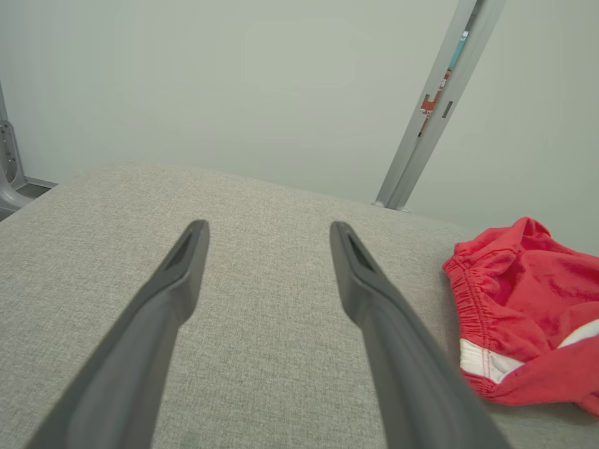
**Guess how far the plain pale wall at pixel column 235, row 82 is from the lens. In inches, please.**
25.4 in

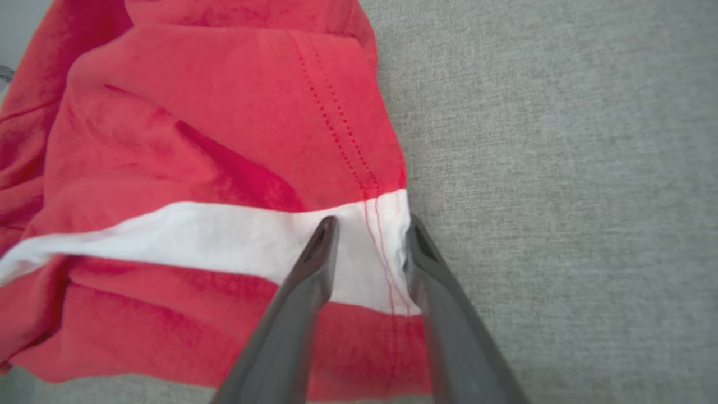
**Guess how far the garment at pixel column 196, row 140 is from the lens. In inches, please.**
4.4 in

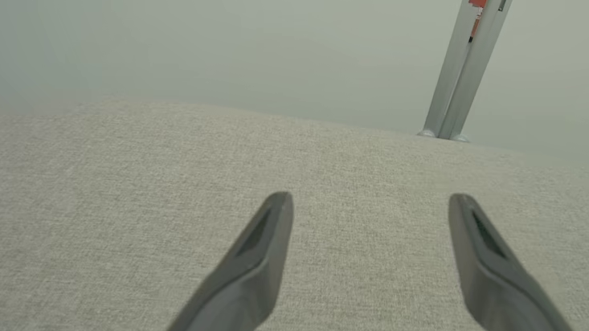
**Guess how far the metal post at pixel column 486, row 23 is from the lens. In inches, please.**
23.9 in

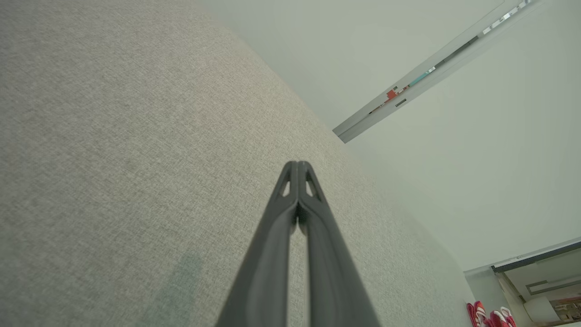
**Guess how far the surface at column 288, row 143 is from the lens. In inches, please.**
11.8 in

